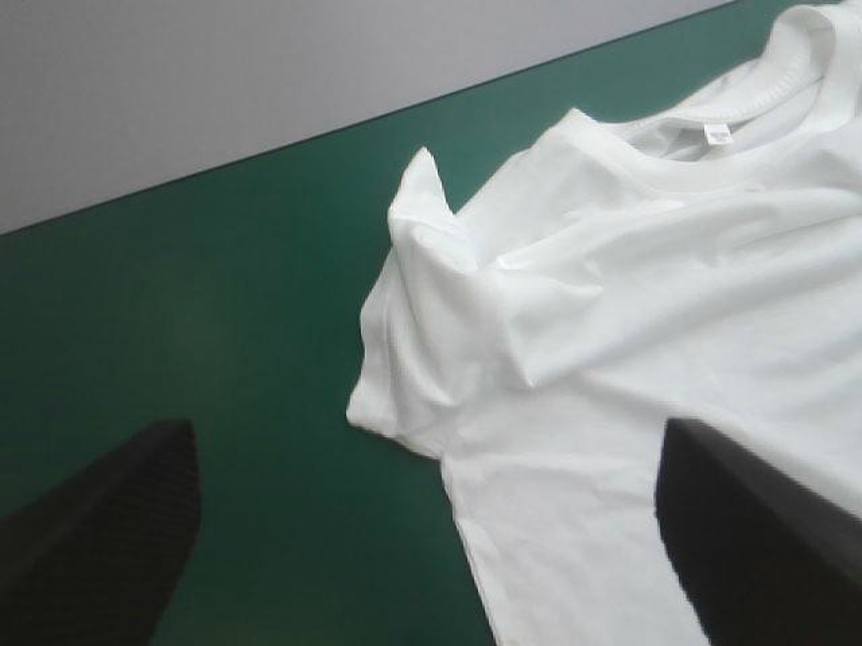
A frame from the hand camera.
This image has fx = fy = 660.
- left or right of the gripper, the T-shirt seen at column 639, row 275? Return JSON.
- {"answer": "right"}
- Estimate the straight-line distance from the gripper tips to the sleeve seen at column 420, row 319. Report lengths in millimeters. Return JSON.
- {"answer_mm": 277}
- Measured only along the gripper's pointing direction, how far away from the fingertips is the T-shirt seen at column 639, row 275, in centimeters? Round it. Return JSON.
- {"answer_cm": 27}
